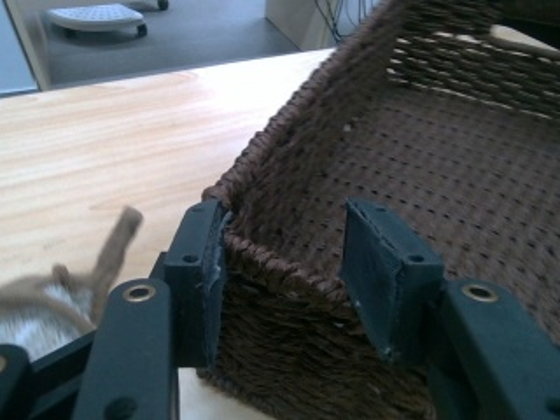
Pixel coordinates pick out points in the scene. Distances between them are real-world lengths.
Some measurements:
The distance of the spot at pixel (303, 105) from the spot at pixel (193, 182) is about 125mm.
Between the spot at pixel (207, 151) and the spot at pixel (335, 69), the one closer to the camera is the spot at pixel (335, 69).
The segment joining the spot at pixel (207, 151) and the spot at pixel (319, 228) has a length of 128mm.
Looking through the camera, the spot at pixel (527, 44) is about 360mm away.
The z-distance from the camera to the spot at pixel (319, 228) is 270mm.
